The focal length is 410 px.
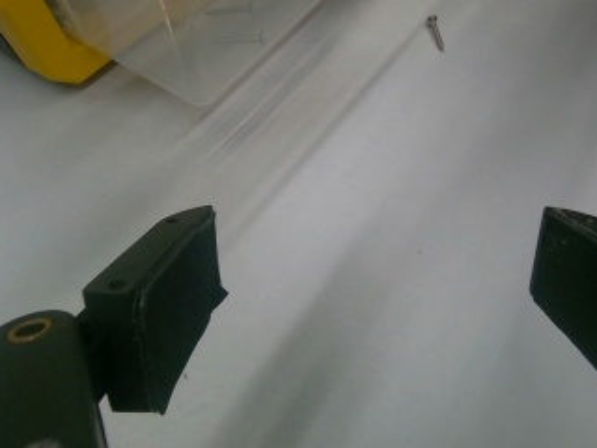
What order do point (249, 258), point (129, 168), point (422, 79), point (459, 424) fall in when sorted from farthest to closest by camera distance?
1. point (422, 79)
2. point (129, 168)
3. point (249, 258)
4. point (459, 424)

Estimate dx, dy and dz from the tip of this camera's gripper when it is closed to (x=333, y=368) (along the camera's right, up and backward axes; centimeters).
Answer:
(-0.7, -5.2, -4.0)

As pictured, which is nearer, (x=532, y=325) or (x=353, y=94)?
(x=532, y=325)

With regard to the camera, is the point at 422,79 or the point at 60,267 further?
the point at 422,79

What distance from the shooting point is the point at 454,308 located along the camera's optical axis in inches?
6.29

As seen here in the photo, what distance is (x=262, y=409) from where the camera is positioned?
0.145 meters

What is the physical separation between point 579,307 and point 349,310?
0.097 meters

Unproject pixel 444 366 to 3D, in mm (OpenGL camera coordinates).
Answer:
(56, -54, -150)

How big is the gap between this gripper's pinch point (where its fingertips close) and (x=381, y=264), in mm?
63

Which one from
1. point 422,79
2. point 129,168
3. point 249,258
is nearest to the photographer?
point 249,258

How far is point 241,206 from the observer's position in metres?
0.184

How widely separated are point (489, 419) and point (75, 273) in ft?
0.556

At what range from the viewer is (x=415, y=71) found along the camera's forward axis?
222mm

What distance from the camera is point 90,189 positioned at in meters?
0.190

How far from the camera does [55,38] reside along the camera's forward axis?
0.183m

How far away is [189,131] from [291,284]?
0.094 meters

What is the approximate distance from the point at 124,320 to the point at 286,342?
97mm

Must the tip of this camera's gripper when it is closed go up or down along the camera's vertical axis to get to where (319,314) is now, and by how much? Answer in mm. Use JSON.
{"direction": "down", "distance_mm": 34}

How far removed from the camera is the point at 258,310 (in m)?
0.162

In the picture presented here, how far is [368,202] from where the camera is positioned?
0.603ft

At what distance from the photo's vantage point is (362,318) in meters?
0.159

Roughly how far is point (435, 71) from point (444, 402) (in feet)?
0.564

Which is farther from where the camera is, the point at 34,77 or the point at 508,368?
the point at 34,77

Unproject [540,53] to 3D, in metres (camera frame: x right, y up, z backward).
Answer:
(0.145, 0.102, -0.229)

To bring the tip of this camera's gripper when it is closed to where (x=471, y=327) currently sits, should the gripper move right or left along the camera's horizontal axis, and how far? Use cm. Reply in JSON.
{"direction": "right", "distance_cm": 4.9}

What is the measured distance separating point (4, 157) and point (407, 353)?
0.200m

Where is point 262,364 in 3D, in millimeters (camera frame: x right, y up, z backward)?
(-13, -52, -152)
